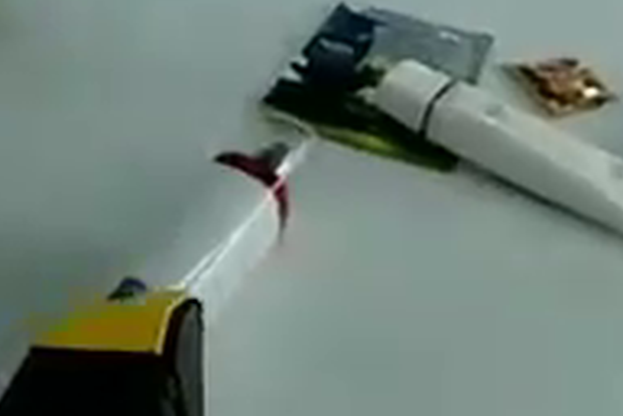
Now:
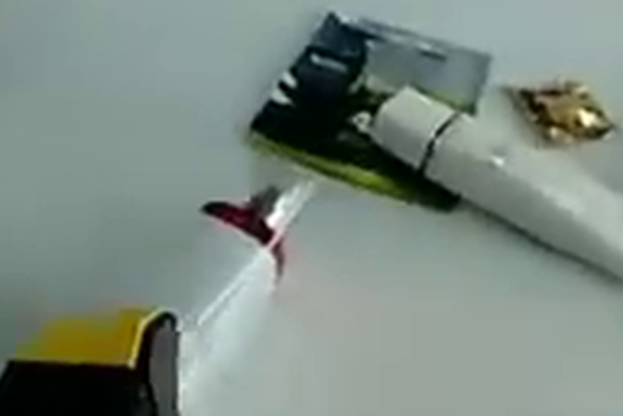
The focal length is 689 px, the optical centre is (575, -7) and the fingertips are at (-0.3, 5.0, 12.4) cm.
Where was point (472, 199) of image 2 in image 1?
[470, 159]
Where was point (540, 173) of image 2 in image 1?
[536, 135]
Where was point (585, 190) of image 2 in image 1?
[581, 151]
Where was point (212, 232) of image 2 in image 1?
[221, 178]
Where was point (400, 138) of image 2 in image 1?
[400, 101]
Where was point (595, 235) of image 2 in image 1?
[589, 191]
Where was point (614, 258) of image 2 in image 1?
[608, 211]
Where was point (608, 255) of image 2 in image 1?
[602, 208]
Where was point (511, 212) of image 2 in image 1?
[508, 171]
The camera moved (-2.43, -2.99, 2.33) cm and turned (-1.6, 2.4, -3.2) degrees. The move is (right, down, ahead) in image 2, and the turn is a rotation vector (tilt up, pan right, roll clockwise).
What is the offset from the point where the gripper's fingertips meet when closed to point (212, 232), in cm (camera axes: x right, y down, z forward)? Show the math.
Match in image 1: (221, 178)
Lens distortion: too large to triangulate
Depth by eye ≈ 22.9 cm
Right of the camera ≈ -14.1 cm
Down from the camera ≈ 9.3 cm
Offset = (right, down, depth) − fingertips = (-14.1, 9.3, 22.9) − (-0.3, 5.0, 12.4) = (-13.8, 4.3, 10.5) cm
Is that point where the fingertips would close? no
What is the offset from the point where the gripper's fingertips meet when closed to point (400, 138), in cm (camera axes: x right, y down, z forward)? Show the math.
Match in image 1: (400, 101)
Lens distortion: small
Corrected for the turn = (400, 101) rotated by (1.6, -2.4, 3.2) degrees = (364, 72)
Parallax in y = 72 − 138 = -66 px
Pixels from centre = 72 − (-7) = 79 px
Depth = (focal length × move down − pixels from centre × move ahead) / parallax = (689 × (-2.99) − 79 × 2.33) / (-66) = (-2060.11 − 184.07) / (-66) = -2244.18 / (-66) = 34.0 cm
Right of the camera ≈ -8.9 cm
Down from the camera ≈ 7.4 cm
Offset = (right, down, depth) − fingertips = (-8.9, 7.4, 34.0) − (-0.3, 5.0, 12.4) = (-8.6, 2.4, 21.6) cm
Is that point where the fingertips would close? no
